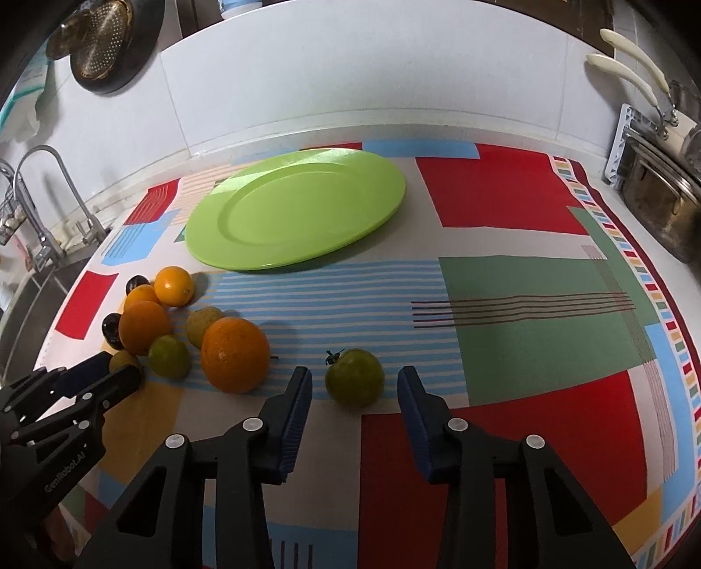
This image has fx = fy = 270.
Query: What's the z-distance of the spot at pixel column 213, row 192 from the camera?
(A) 487 millimeters (B) 264 millimeters
Result: B
Query: From the viewpoint of this shot, is the green stemmed fruit located at column 355, row 385 under 200 millimeters away?
(A) Yes (B) No
Result: A
Query: how far the green stemmed fruit located at column 355, row 385 from the spot at pixel column 284, row 472
(A) 173 millimeters (B) 56 millimeters (C) 98 millimeters
Result: B
Query: So how far is the spot at pixel column 213, row 192 from the spot at pixel column 440, row 301?
(A) 136 millimeters (B) 68 millimeters (C) 540 millimeters (D) 271 millimeters
Result: D
